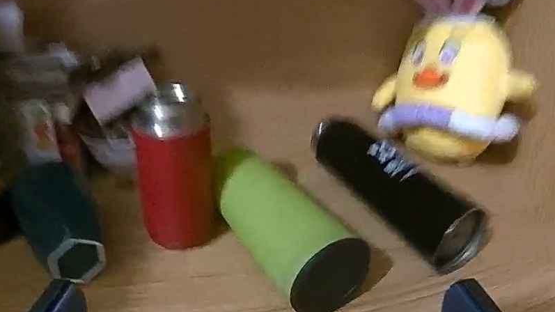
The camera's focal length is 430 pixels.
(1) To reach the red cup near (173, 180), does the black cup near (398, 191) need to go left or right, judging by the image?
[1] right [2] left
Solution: 2
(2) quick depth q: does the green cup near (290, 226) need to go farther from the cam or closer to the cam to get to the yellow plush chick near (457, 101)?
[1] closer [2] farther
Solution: 2
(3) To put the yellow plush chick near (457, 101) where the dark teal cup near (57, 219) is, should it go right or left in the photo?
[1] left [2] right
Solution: 1
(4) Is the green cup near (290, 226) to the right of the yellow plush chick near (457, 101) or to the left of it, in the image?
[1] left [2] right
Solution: 1
